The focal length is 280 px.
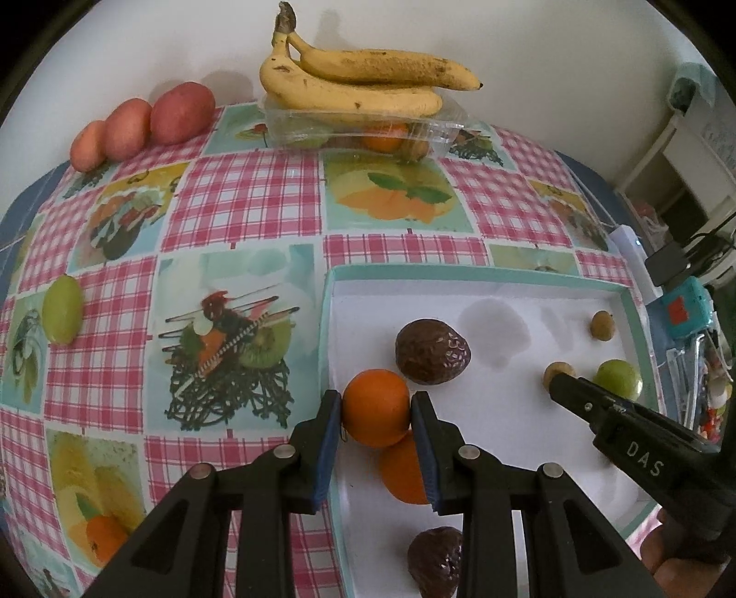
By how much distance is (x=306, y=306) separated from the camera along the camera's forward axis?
16.4 centimetres

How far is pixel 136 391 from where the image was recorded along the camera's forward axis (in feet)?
0.408

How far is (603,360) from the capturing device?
0.188 m

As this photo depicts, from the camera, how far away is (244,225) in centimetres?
17.3

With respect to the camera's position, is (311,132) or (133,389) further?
(311,132)

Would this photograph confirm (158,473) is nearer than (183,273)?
Yes

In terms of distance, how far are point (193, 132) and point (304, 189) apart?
17.5cm

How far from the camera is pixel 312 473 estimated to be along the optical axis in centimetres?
7.0

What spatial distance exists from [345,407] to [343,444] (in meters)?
0.036

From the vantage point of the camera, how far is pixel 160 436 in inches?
4.69

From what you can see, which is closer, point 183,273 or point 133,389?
point 133,389

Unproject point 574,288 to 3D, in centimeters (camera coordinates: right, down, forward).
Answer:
(16.9, -2.9, 19.1)

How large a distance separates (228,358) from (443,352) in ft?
0.385

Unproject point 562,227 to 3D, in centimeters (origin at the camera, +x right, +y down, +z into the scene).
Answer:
(20.0, -10.1, 23.6)

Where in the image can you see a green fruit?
(62, 308)

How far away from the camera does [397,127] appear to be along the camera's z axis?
18.5 cm

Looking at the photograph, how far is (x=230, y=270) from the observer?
0.161 metres

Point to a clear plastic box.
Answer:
(364, 131)

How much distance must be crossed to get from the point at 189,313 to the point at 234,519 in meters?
0.125
